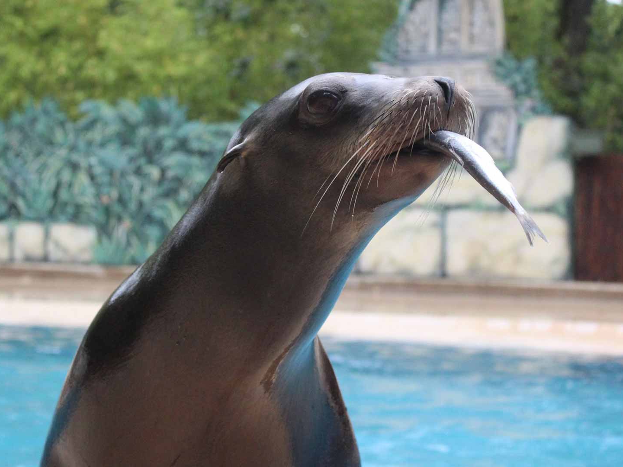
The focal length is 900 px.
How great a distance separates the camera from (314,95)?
5.05 feet

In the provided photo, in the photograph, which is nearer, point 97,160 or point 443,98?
point 443,98

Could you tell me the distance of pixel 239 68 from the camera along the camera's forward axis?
17.4m

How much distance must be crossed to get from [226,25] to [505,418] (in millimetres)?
14236

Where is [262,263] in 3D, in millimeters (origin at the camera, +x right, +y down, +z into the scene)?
(-87, 53, 1594)

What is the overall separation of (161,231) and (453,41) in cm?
469

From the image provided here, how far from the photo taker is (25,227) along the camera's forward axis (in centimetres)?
1264

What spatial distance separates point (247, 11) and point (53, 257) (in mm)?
7388

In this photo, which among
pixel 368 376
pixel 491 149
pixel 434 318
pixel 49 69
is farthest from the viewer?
pixel 49 69

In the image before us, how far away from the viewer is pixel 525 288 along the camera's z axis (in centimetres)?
968

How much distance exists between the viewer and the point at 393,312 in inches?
394

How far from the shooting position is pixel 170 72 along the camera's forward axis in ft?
53.8

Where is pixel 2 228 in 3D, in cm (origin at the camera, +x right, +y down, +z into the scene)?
(-441, -8, 1276)

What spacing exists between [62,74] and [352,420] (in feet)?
42.3

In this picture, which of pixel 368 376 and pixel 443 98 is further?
pixel 368 376

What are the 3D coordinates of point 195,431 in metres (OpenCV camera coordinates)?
(-0.22, 0.37, 1.67)

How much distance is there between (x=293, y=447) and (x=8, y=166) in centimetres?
1207

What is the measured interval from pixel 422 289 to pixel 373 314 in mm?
669

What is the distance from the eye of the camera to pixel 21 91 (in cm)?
1643

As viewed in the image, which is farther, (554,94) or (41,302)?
(554,94)

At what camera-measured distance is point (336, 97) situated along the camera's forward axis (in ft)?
5.03

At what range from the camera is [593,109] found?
1729 centimetres

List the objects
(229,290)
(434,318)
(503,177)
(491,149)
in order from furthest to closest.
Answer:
(491,149)
(434,318)
(229,290)
(503,177)
